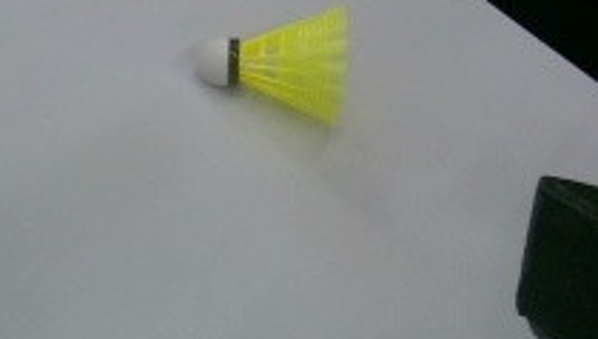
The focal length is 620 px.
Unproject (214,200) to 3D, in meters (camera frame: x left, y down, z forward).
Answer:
(0.043, 0.016, 0.309)

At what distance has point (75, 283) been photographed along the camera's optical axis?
256 millimetres

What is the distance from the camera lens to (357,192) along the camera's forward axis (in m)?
0.348

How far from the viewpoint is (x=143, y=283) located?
0.882 feet

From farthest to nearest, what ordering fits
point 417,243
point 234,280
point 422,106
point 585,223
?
point 422,106 → point 417,243 → point 234,280 → point 585,223

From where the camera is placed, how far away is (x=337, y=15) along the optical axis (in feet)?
1.096

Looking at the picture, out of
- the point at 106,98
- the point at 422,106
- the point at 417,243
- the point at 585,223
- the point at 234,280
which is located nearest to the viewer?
the point at 585,223

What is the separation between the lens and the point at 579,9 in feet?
2.604

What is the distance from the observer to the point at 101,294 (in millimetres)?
258

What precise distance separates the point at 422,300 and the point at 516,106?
181 mm

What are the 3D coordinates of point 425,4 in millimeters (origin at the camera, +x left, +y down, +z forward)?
(-90, -122, 478)

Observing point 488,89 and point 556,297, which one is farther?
point 488,89

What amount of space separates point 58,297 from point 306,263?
0.395 feet

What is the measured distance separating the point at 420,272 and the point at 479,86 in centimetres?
16.4

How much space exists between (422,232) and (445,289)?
3.3 cm

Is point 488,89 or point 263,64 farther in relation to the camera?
point 488,89

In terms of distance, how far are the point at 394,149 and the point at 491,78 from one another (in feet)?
0.381

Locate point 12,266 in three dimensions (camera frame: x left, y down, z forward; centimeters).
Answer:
(12.3, 4.2, 24.9)

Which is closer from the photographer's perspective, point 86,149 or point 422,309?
point 86,149

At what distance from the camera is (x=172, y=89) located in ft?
1.118

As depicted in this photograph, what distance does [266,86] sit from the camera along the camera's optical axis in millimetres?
344

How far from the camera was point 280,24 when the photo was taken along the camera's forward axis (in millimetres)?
407

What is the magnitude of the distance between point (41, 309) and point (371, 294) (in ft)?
0.516
